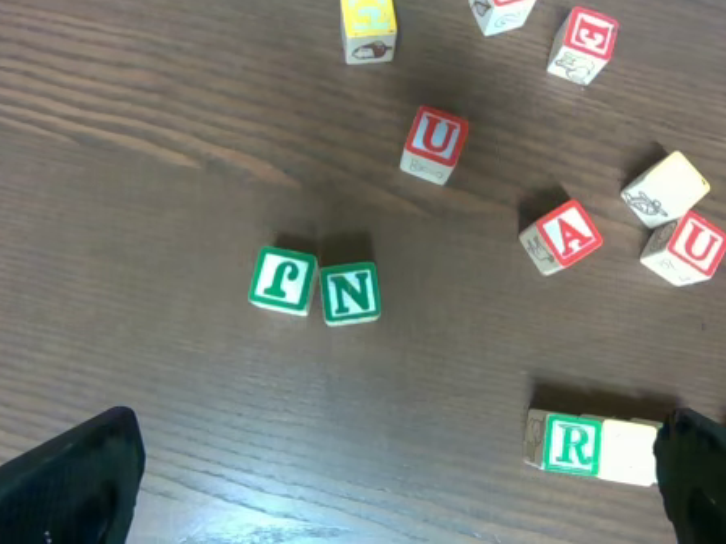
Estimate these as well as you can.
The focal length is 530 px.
The green-edged cube located at (561,437) sideways from the fingers: how far? Answer in mm. Positive means right.
+87
To get the tool pointing straight at the yellow-topped cube located at (367,17), which way do I go and by how much? Answer in mm. Use signs: + is right and down.
(-15, -61)
The gripper tips — how far from the green-faced cube located at (284,271)? Answer in mm.
188
How much reach is still needed along the approach axis to get level with the yellow-topped cube located at (367,17)? Answer in mm.
265
How far is the green-edged cube located at (561,437) in front of your fingers, counting only the gripper's forward direction? Answer in mm.
129
